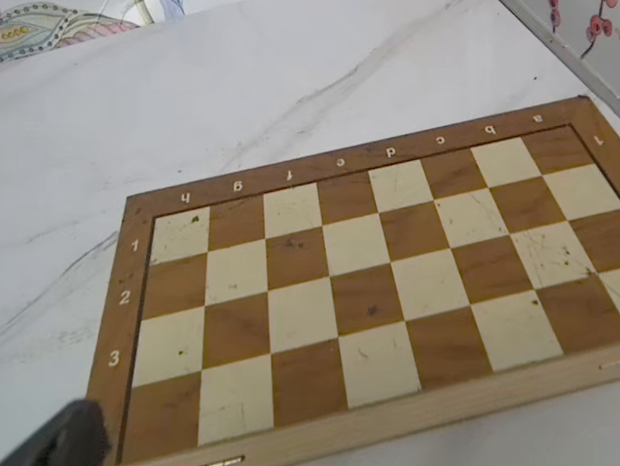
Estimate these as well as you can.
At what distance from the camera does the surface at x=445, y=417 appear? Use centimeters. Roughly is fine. Somewhere near 22 centimeters.
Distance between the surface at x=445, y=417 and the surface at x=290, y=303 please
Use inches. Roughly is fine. Around 3 inches, point to point.
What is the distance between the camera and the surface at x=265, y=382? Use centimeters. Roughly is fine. It's 22 centimeters away.
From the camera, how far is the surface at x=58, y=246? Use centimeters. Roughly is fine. Maybe 32 centimeters.
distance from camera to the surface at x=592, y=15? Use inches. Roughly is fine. Maybe 15 inches.
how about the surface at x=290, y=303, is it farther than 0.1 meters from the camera Yes.
